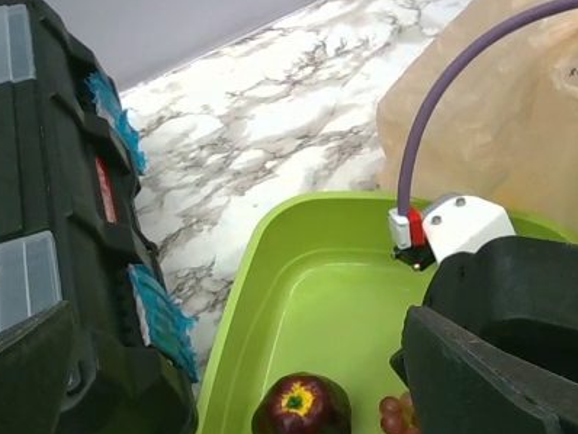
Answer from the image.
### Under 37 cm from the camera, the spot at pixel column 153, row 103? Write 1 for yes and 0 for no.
0

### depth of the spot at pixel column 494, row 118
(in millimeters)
381 mm

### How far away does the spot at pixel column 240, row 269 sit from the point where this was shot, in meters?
0.454 m

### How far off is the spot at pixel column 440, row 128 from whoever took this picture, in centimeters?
43.5 cm

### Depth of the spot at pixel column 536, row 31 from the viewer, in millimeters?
333 mm

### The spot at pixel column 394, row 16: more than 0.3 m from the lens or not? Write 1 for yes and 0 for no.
1

